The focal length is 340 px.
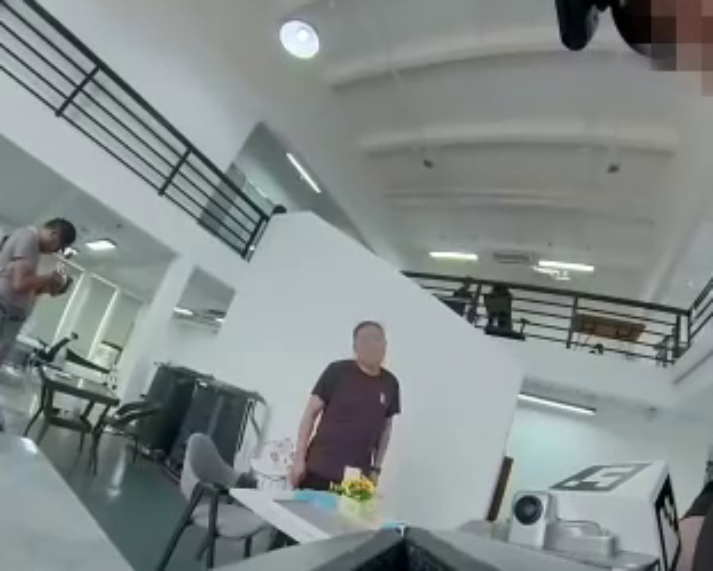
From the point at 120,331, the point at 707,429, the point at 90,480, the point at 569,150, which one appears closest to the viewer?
the point at 90,480

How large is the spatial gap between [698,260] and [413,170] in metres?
5.013

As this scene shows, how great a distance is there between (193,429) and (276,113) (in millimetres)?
4504

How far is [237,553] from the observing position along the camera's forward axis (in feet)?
5.240

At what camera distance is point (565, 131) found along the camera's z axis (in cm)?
412.6

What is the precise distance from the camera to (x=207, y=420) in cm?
300.5

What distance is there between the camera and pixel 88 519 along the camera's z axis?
540 mm

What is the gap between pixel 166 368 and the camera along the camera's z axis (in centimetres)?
347.7

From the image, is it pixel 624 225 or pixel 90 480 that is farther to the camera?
pixel 624 225

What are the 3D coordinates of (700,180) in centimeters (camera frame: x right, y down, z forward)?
(436.6, -163.8, 331.2)

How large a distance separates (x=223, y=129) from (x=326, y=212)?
8.217 ft

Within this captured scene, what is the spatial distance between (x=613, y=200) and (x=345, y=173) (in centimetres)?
450.2

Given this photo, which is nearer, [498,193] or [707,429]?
[707,429]

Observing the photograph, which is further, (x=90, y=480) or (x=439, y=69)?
(x=439, y=69)

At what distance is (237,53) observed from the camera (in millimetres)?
4556

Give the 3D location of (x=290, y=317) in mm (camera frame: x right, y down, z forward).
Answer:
(-756, 352, 3924)

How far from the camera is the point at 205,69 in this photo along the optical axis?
426.7cm

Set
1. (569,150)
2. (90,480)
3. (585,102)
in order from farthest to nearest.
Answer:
(569,150) > (585,102) > (90,480)

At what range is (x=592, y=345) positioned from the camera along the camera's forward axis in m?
3.671

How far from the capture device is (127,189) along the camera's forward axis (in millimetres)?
3612

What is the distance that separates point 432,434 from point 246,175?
4.651m

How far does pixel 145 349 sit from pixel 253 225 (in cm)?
231.2

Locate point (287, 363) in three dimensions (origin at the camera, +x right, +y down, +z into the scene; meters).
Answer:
(-0.738, 0.808, 3.589)
